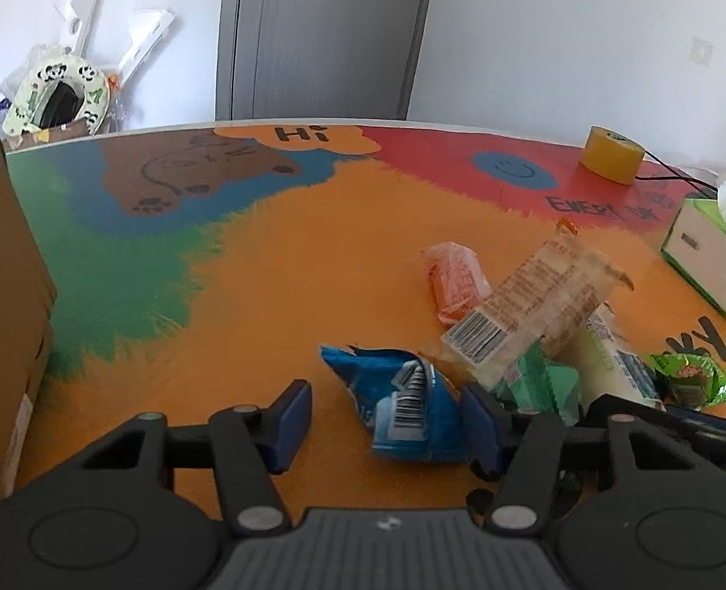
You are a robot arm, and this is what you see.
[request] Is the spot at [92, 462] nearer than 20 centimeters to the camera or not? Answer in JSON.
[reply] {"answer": true}
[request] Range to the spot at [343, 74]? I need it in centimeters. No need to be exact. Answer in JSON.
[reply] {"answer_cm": 168}
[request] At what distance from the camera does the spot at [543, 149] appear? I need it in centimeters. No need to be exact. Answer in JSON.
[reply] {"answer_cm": 49}
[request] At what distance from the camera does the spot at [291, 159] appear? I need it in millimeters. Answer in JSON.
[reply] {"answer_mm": 349}
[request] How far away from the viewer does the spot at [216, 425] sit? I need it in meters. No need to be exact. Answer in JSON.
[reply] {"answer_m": 0.09}
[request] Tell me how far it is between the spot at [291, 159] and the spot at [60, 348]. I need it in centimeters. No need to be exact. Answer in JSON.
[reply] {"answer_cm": 24}
